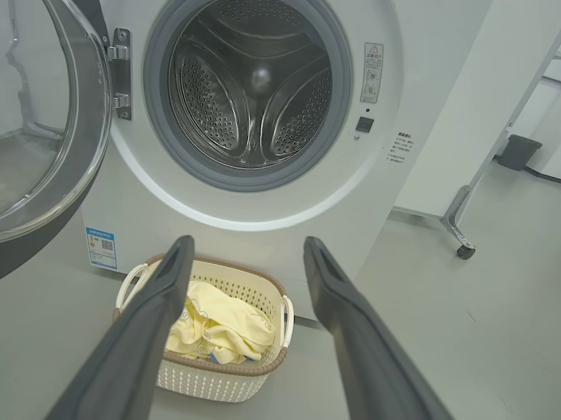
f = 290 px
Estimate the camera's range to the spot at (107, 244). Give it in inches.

23.2 inches

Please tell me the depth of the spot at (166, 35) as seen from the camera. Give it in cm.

39.8 centimeters

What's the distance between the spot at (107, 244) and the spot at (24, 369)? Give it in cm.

25.8 centimeters

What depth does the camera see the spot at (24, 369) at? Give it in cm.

43.8 centimeters

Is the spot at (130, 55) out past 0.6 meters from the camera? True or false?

False

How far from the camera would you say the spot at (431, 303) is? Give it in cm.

89.2 centimeters

